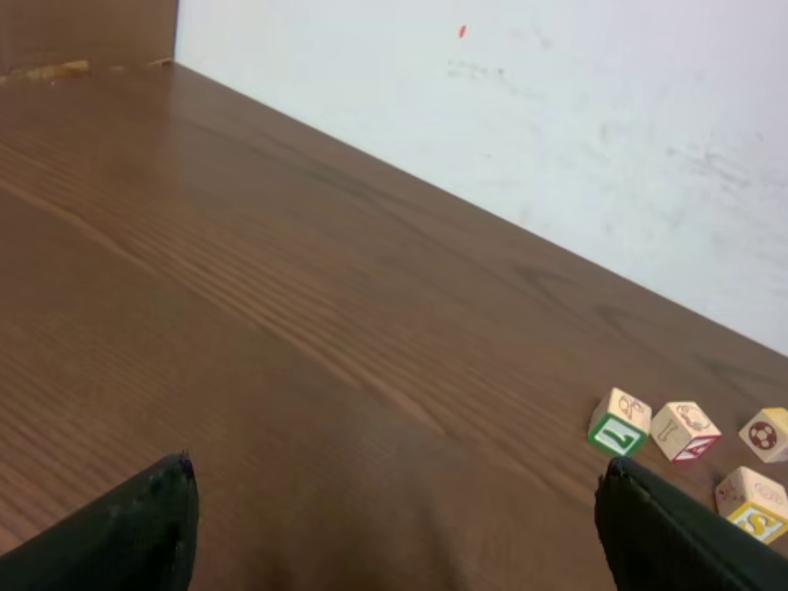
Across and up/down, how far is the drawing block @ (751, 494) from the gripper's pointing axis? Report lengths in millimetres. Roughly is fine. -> The gripper should go 219 millimeters to the right and 183 millimeters down.
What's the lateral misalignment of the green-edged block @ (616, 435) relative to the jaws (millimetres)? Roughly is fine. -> Should be 146 millimeters to the right.
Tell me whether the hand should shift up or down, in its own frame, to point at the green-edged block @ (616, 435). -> Move down.
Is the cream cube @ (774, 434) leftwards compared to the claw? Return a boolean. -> false
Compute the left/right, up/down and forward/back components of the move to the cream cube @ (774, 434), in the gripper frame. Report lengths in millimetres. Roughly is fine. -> Using the gripper's own axes, the move from the fingertips to the cream cube @ (774, 434) is 287 millimeters to the right, 200 millimeters down and 247 millimeters forward.
